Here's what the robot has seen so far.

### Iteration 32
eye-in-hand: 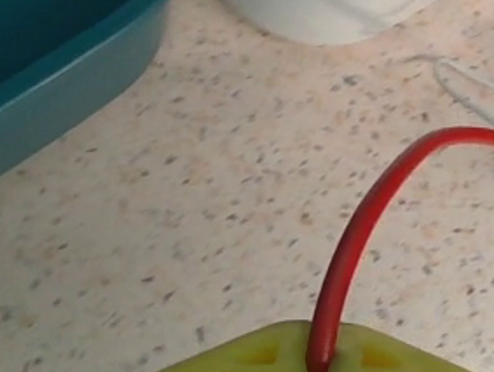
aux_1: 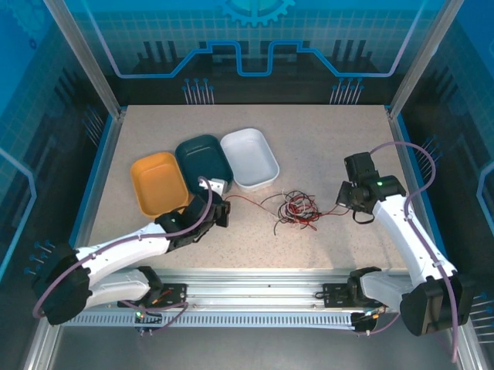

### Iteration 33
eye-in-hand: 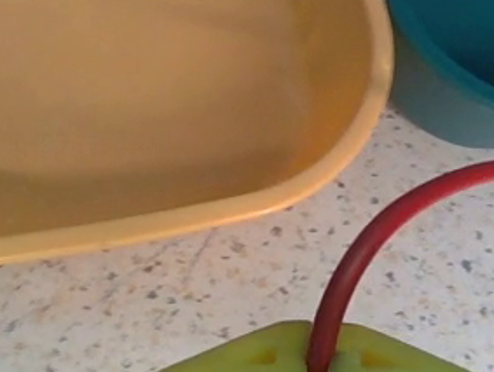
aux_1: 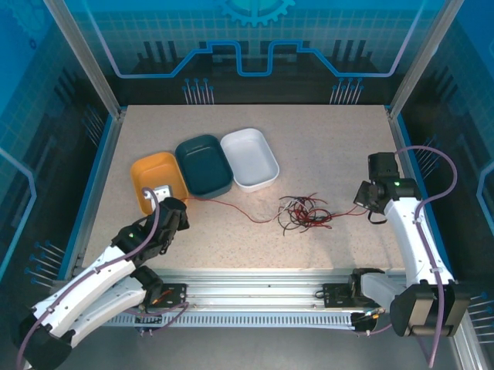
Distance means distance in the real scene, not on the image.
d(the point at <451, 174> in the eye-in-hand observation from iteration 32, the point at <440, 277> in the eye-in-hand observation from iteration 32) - 3.5 centimetres.
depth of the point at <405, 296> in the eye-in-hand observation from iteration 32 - 21.3 centimetres.
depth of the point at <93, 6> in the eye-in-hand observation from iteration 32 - 22.2 centimetres.
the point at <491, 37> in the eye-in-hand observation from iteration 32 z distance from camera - 24.4 centimetres.
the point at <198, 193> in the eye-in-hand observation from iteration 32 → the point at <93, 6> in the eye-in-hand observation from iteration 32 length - 7.0 centimetres.
